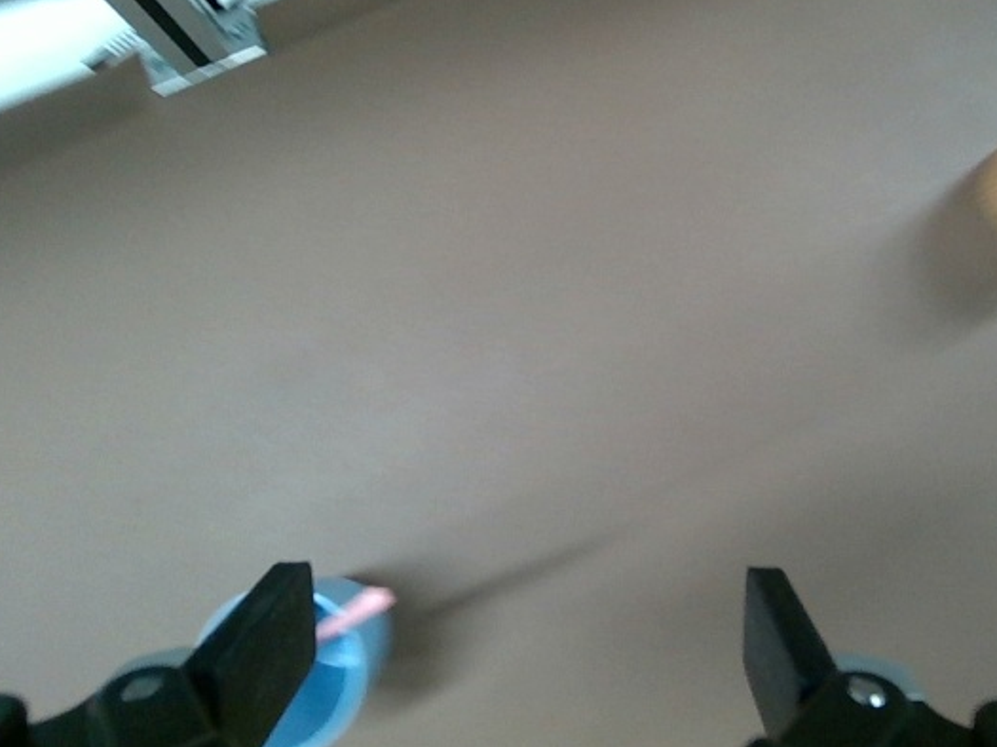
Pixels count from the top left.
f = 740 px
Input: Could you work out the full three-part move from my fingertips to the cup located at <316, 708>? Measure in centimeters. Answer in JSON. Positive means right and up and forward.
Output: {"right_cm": -12.9, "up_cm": -17.1, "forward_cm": 20.3}
